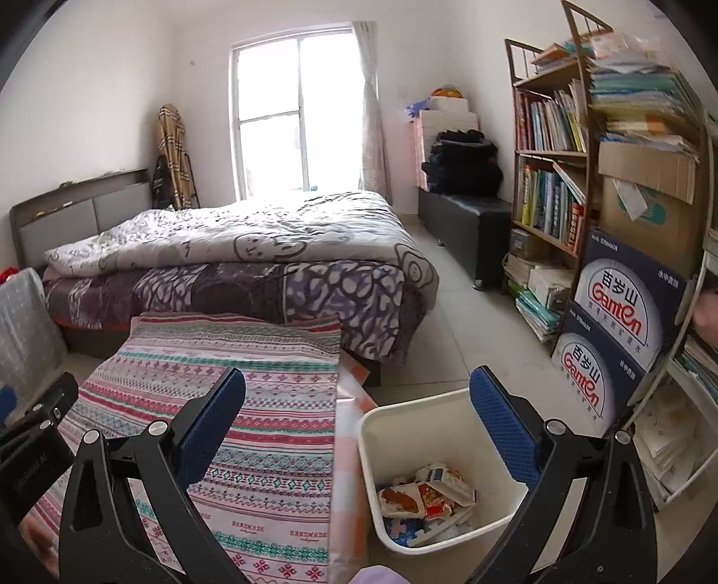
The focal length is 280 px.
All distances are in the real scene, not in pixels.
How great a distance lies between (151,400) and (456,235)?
1.517 m

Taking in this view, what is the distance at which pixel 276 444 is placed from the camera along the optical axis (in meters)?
0.322

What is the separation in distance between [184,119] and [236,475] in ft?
10.635

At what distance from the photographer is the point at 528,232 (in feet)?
3.174

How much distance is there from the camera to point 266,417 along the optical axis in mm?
366

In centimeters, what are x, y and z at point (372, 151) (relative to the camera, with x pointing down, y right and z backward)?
(-125.0, 11.4, -221.5)

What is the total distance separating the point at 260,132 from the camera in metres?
2.296

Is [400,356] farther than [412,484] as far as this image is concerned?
Yes

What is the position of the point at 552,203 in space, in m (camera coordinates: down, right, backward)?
(-0.334, 0.713, -0.803)

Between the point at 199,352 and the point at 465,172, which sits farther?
the point at 465,172

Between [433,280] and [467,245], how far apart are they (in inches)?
26.25

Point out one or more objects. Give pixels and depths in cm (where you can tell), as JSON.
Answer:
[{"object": "bed", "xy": [251, 260], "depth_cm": 70.3}, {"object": "white trash bin", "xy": [372, 431], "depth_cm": 37.2}, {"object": "striped patterned cloth", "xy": [251, 404], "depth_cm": 38.7}, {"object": "black bench", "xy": [466, 224], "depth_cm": 124.8}, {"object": "bookshelf", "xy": [552, 162]}]

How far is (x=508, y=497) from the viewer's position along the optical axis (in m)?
0.294

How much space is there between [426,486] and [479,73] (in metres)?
2.396

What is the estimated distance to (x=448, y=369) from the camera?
814 millimetres

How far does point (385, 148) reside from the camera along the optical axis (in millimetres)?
2261

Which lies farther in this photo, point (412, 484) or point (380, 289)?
point (380, 289)

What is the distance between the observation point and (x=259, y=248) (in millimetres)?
689
